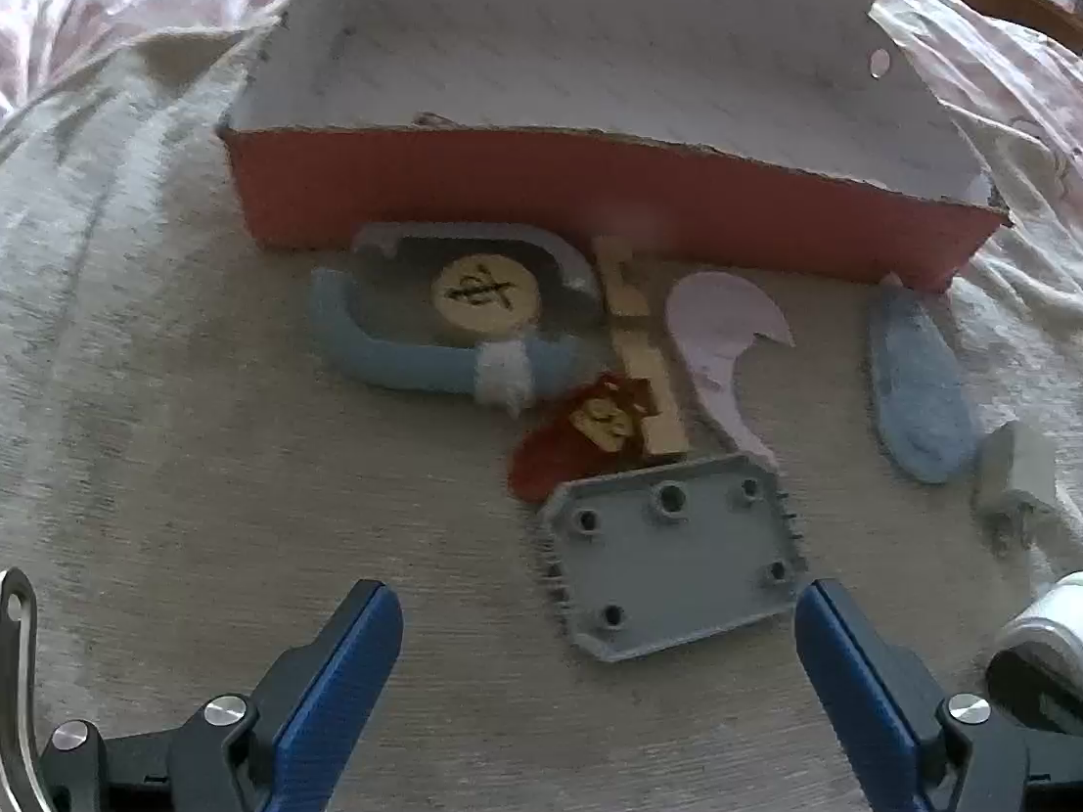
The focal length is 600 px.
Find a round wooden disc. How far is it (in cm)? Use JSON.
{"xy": [489, 295], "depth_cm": 16.3}
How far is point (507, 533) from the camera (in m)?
0.145
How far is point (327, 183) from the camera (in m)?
0.149
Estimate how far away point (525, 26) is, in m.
0.258
